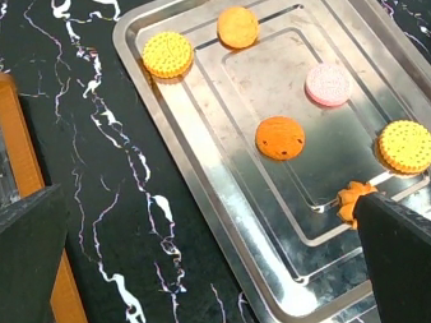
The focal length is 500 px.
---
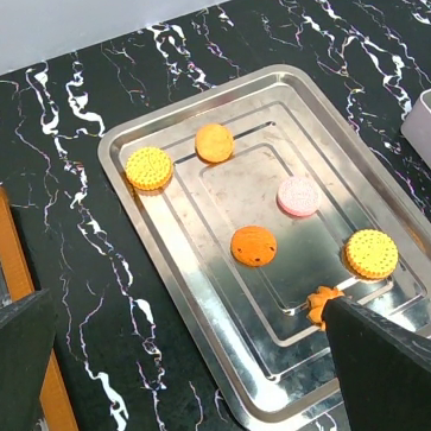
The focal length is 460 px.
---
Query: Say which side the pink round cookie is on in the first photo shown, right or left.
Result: right
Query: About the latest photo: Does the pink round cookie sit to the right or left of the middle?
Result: right
